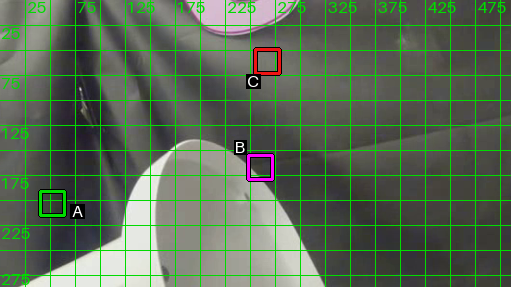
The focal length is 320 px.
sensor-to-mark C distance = 0.70 m
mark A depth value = 0.47 m
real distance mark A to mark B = 0.45 m
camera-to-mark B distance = 0.72 m
